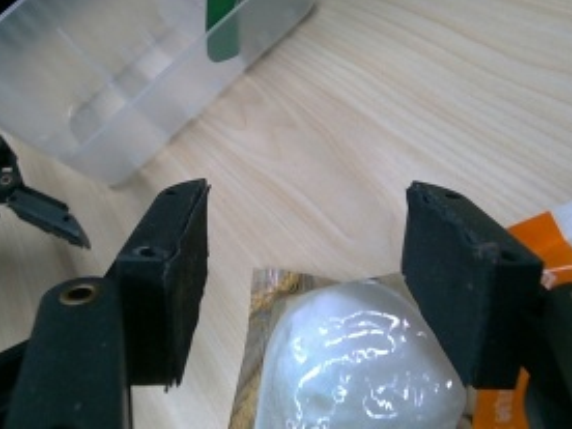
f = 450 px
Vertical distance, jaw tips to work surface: 11.2 centimetres
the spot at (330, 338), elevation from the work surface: 3.9 centimetres
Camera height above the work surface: 20.4 centimetres
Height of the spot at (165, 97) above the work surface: 3.6 centimetres
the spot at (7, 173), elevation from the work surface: 9.2 centimetres
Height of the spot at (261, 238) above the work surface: 0.0 centimetres
